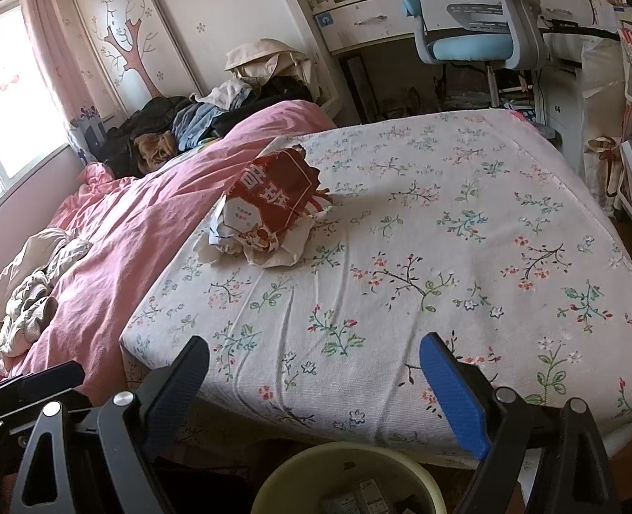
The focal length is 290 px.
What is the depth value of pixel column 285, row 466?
approx. 27 cm
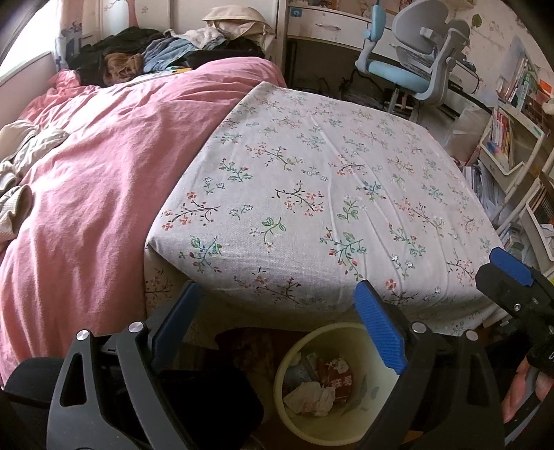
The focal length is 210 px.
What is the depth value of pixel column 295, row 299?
approx. 19 cm
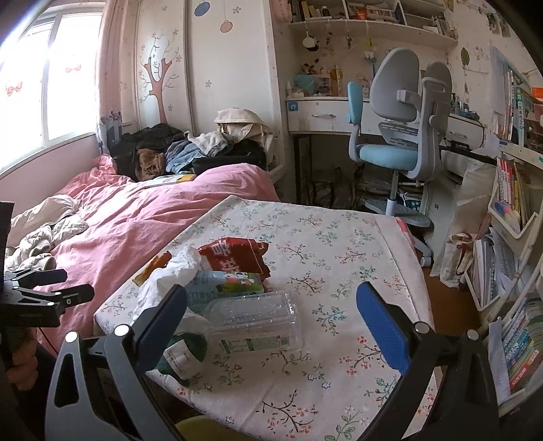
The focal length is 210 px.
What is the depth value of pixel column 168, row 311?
approx. 9 cm
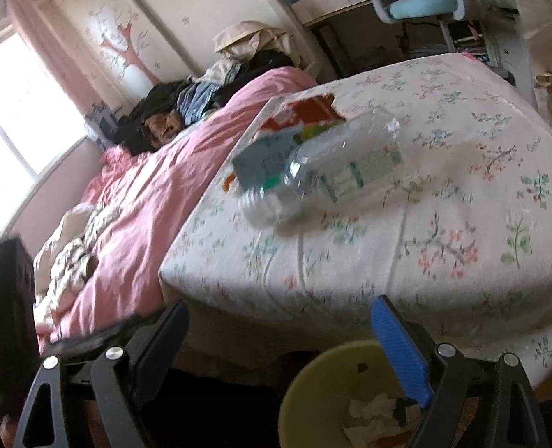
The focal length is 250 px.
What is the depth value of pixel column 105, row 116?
approx. 124 cm
